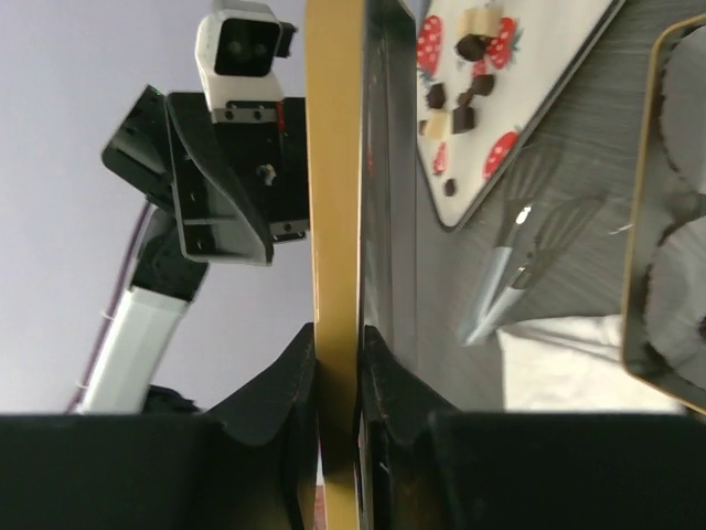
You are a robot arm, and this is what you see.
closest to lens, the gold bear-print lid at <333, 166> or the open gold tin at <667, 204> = gold bear-print lid
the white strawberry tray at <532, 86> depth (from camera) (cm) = 42.0
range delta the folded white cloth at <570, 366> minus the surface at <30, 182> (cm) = -32.0
